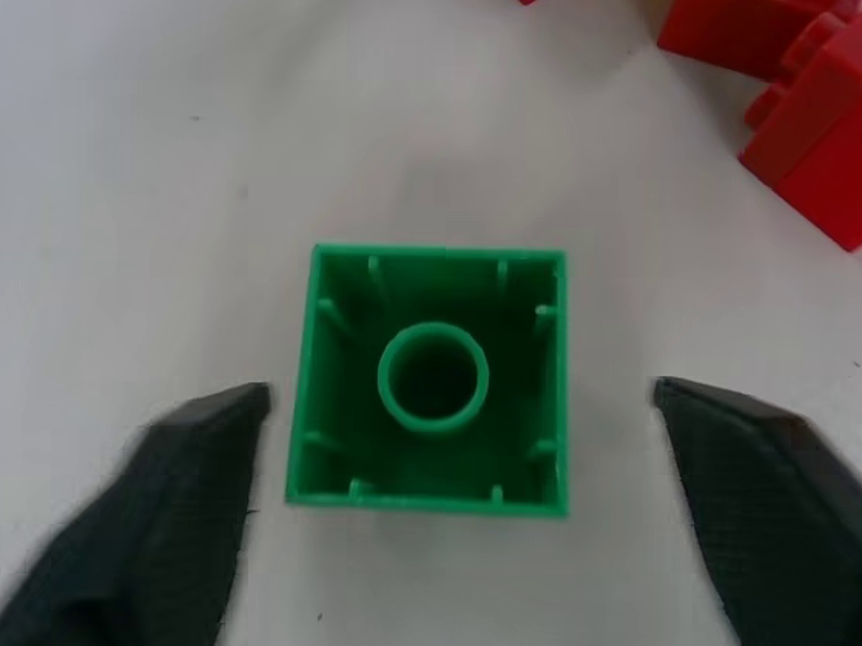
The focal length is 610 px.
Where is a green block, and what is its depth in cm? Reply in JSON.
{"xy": [451, 350], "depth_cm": 10.3}
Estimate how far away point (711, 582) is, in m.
0.083
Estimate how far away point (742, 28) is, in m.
0.130
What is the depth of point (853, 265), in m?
0.123
